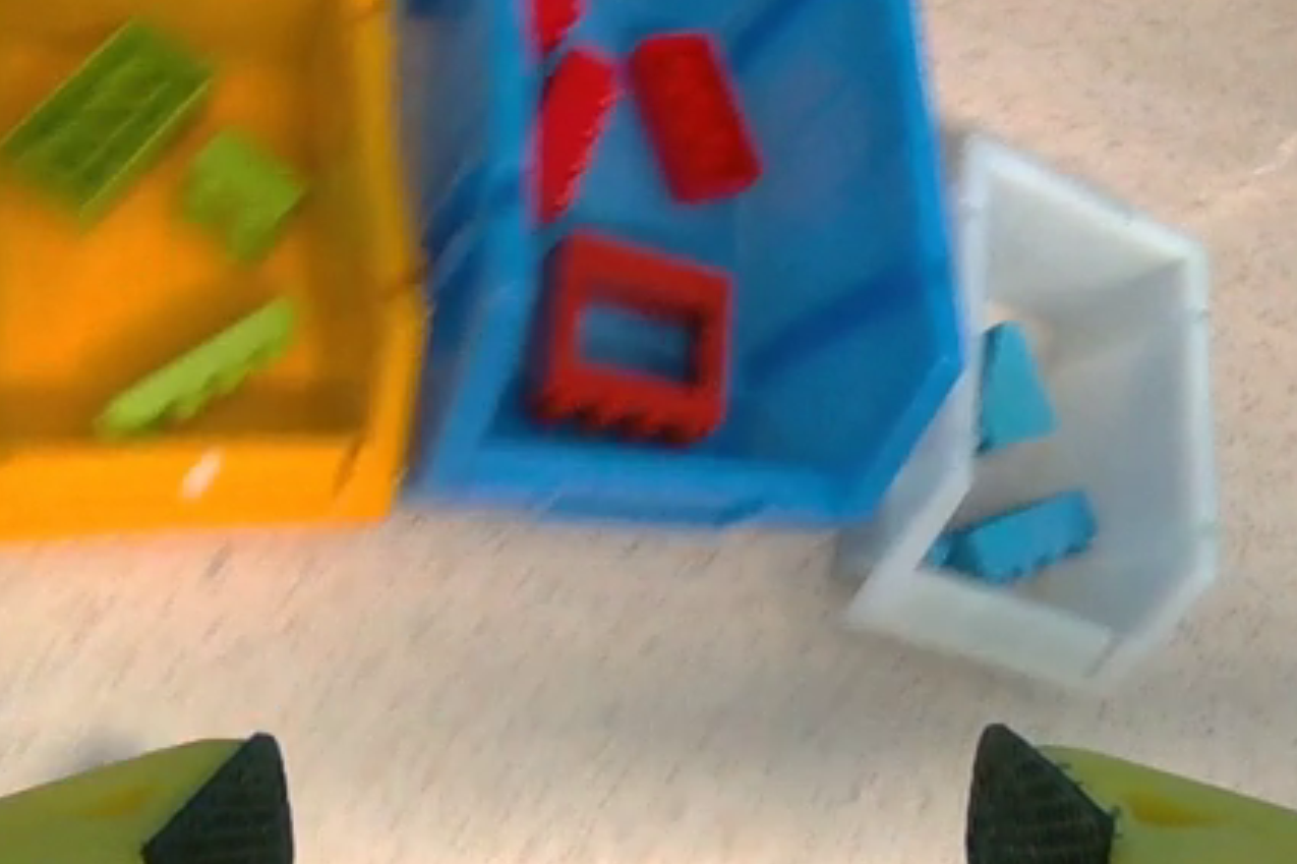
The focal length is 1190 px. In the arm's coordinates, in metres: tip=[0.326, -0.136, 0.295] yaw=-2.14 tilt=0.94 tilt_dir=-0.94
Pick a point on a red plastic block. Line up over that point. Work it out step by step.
Red plastic block: at (682, 80)
Spot straight below the gripper: (195, 823)
Gap right in the picture ≈ 0.142 m
Gap up in the picture ≈ 0.271 m
Picture right, in the arm's axes = (cos(yaw), sin(yaw)) = (cos(-2.14), sin(-2.14)) = (-0.539, -0.842)
Picture up, in the arm's axes = (-sin(yaw), cos(yaw)) = (0.842, -0.539)
Move = gap right × picture right + gap up × picture up = 0.142 × (-0.539, -0.842) + 0.271 × (0.842, -0.539) = (0.152, -0.266) m
New position = tip + move = (0.326, -0.136) + (0.152, -0.266) = (0.478, -0.402) m
Length of the move = √(0.152² + (-0.266)²) = 0.306 m
Lined up to begin with (within 0.02 m)? 0.306 ≥ 0.02, so no
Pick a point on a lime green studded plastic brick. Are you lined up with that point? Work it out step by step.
Lime green studded plastic brick: at (99, 132)
Spot straight below the gripper: (195, 823)
Gap right in the picture ≈ -0.058 m
Gap up in the picture ≈ 0.199 m
Picture right, in the arm's axes = (cos(yaw), sin(yaw)) = (cos(-2.14), sin(-2.14)) = (-0.539, -0.842)
Picture up, in the arm's axes = (-sin(yaw), cos(yaw)) = (0.842, -0.539)
Move = gap right × picture right + gap up × picture up = -0.058 × (-0.539, -0.842) + 0.199 × (0.842, -0.539) = (0.199, -0.058) m
New position = tip + move = (0.326, -0.136) + (0.199, -0.058) = (0.525, -0.194) m
Length of the move = √(0.199² + (-0.058)²) = 0.207 m
Lined up (within 0.02 m)? 0.207 ≥ 0.02, so no
